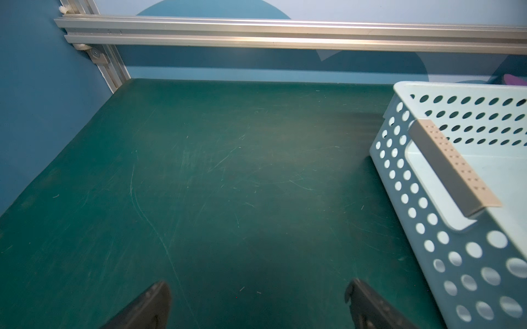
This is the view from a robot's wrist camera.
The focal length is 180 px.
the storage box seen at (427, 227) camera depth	0.15 m
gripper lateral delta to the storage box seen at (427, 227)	0.13 m to the right
